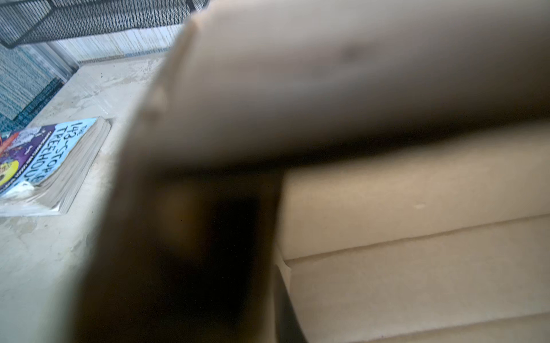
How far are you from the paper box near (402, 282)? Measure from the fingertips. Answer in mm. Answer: About 111 mm.
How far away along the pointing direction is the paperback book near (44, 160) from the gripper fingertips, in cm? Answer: It's 15.0 cm.
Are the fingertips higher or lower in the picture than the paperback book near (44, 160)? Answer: In the picture, the fingertips appear lower than the paperback book near (44, 160).
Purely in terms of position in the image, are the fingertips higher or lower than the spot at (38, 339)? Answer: The fingertips are higher in the image.
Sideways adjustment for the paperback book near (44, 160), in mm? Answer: Estimate: 261 mm to the left.
